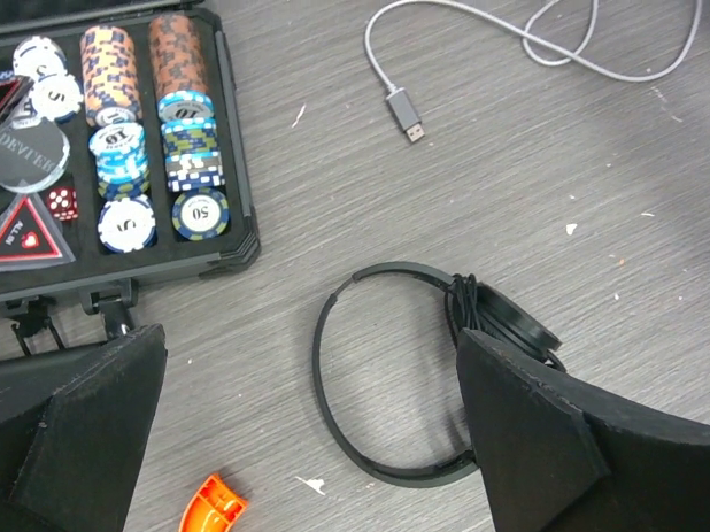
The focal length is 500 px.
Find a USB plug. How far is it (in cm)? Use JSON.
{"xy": [401, 103], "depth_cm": 41.4}
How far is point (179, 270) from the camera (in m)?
0.344
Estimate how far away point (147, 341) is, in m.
0.134
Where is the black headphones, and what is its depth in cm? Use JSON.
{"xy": [499, 316], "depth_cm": 32.1}
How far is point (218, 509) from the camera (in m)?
0.331
